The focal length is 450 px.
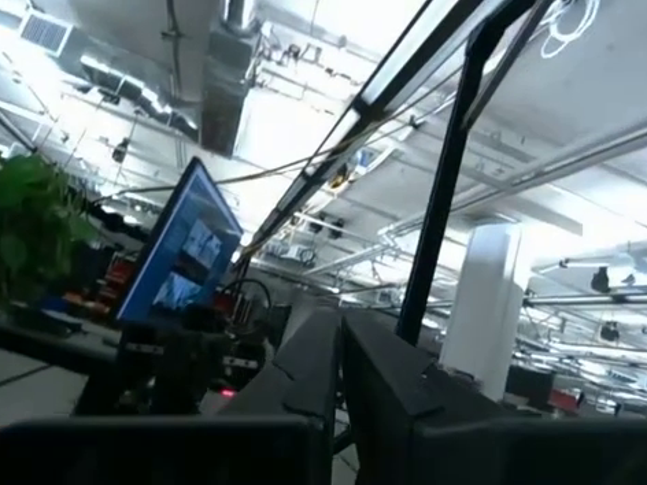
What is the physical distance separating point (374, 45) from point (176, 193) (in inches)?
83.58

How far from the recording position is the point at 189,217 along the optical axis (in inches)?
44.89

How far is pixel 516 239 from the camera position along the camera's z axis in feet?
13.53

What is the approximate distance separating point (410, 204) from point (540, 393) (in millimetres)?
2211

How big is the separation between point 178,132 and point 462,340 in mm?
3345

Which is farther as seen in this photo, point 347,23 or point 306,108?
point 306,108

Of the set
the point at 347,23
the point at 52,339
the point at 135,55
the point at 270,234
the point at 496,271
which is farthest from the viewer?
the point at 270,234

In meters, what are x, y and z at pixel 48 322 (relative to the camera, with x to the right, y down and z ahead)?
(-0.751, 0.219, 1.161)

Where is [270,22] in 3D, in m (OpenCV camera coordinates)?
(-0.341, -1.404, 2.827)

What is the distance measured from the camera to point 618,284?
4.20m

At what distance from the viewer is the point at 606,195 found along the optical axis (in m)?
3.49

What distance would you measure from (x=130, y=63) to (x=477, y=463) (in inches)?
168.52

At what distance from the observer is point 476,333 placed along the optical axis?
4.02m

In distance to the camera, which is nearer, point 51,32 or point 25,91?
point 51,32

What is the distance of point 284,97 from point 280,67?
297 mm

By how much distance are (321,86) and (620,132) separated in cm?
190.7

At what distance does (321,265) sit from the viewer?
5.26 metres

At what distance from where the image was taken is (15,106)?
4.48 meters

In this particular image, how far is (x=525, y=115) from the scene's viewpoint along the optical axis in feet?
9.46

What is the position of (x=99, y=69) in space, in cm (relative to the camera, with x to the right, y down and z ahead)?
(-191.6, -148.1, 368.3)

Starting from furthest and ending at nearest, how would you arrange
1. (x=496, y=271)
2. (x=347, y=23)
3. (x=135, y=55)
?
(x=496, y=271), (x=135, y=55), (x=347, y=23)

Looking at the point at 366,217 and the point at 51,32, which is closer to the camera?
the point at 51,32

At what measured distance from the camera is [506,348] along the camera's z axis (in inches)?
154.97
